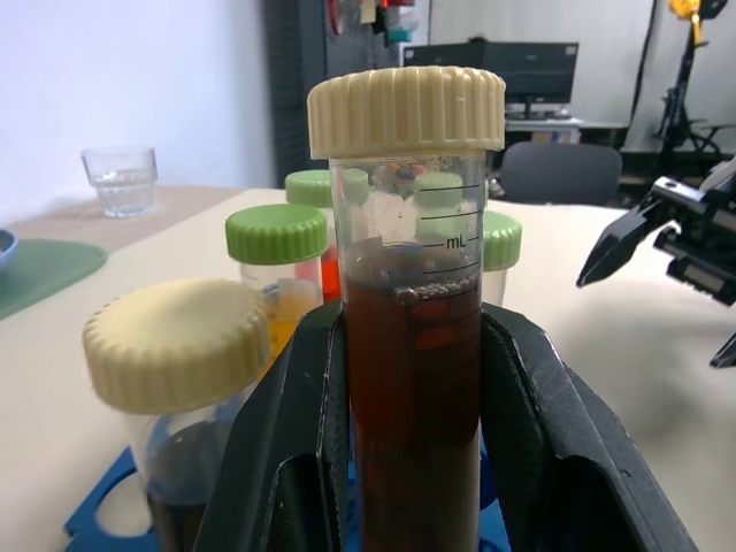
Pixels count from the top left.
Locate a dark brown test tube and estimate the distance from the camera (cm). If something is missing from the image, reply none. Answer: (413, 345), 8 cm
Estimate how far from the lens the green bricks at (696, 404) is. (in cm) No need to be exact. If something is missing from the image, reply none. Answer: none
Please compare point (339, 370) and point (275, 207) and say which is nearer to the camera. Answer: Point (339, 370).
